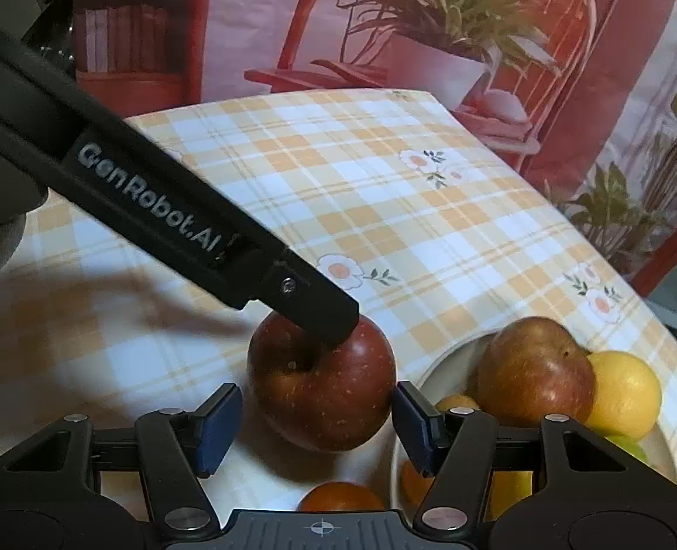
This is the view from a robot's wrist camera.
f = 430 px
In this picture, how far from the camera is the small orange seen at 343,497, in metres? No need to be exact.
0.15 metres

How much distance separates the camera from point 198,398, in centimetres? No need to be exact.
20 centimetres

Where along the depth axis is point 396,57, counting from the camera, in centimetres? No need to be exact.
54 centimetres

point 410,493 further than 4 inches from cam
yes

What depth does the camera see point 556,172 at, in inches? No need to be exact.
26 inches

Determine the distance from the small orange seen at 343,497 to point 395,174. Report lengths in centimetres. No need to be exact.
28 centimetres

